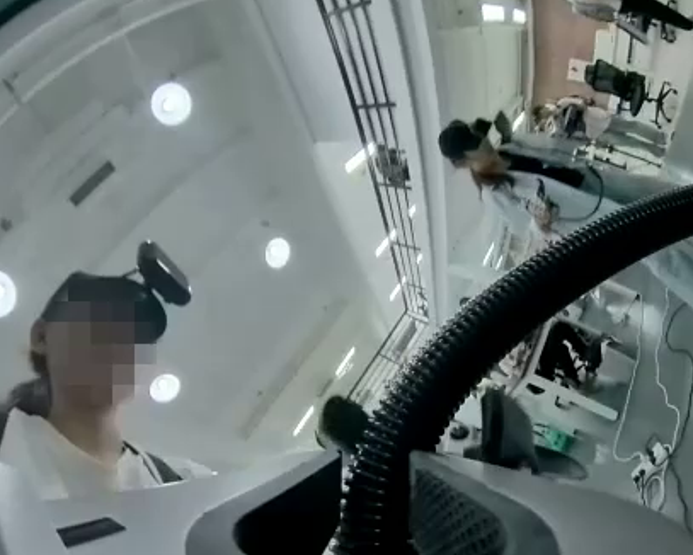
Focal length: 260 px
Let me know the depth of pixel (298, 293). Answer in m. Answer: 6.295 metres.
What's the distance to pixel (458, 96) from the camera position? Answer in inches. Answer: 112.0 inches.
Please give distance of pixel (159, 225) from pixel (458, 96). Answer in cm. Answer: 464.8 centimetres.
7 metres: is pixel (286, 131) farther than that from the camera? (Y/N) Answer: N.
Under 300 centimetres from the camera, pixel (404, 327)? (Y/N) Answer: N.
